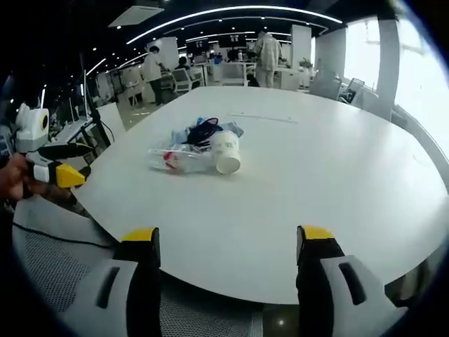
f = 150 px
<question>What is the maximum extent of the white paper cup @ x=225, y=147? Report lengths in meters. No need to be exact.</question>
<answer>~0.10 meters</answer>
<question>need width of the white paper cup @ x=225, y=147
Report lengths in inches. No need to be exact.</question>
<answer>~2 inches</answer>
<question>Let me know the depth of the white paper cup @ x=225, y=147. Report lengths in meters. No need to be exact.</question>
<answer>~0.31 meters</answer>
